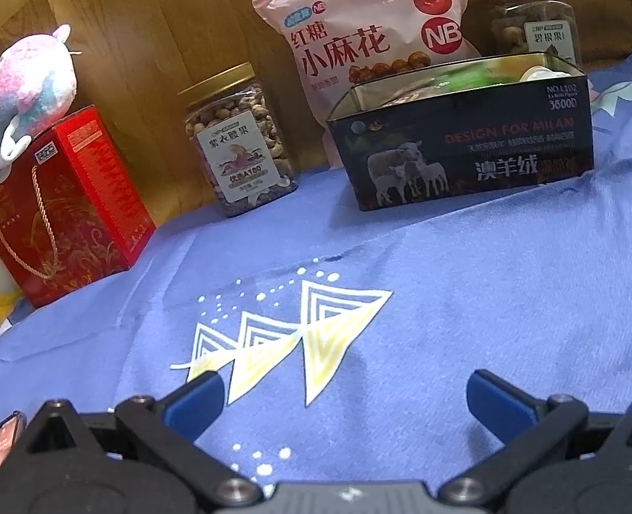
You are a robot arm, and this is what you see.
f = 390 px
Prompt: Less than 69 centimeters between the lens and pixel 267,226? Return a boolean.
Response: true

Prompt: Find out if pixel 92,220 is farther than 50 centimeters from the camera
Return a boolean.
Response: false

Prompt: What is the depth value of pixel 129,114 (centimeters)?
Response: About 45.5 centimeters from the camera.

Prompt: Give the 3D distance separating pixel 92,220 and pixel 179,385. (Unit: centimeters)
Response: Roughly 27.5 centimeters.

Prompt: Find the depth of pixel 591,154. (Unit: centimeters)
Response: Looks like 23.7 centimeters.

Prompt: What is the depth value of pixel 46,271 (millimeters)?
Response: Roughly 423 millimeters from the viewpoint.

